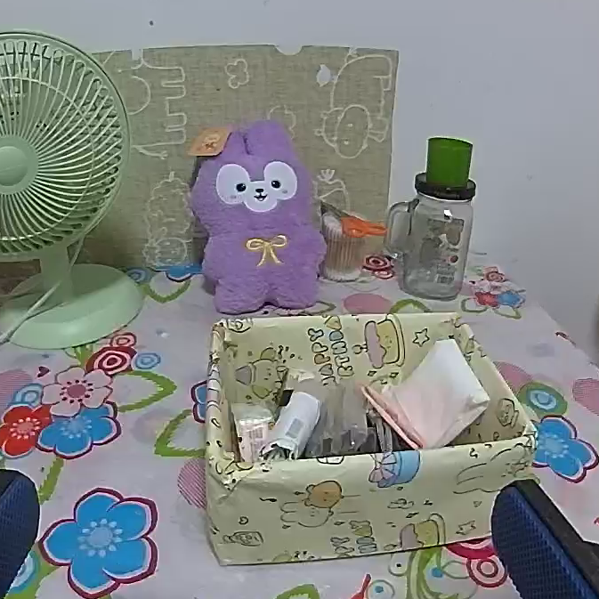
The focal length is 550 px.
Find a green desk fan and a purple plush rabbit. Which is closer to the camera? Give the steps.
Green desk fan: at (11, 136), depth ~ 39.3 cm
Purple plush rabbit: at (253, 196), depth ~ 58.3 cm
Comparison: 39.3 < 58.3
Answer: green desk fan
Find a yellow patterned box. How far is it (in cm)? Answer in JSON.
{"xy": [336, 505], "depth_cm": 29.1}
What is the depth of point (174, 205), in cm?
67.9
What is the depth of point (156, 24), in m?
0.562
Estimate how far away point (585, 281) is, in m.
0.814
